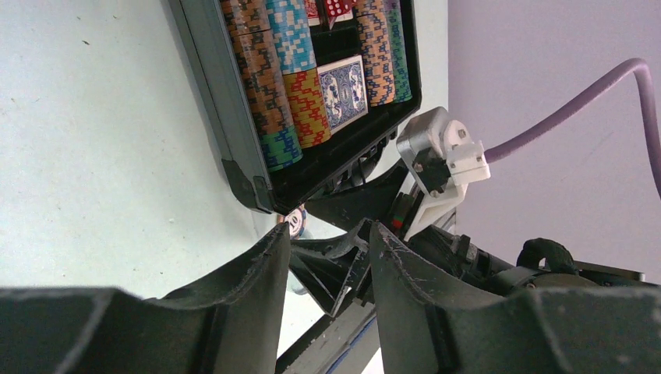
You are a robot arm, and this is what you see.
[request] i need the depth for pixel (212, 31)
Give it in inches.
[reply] 7.8 in
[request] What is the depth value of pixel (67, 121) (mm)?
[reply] 175 mm
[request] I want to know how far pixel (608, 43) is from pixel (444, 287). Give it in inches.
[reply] 30.7 in
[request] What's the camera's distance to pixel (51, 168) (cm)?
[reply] 17.2 cm
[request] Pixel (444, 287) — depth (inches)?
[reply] 2.9 in
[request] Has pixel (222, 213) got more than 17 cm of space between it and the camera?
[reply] yes
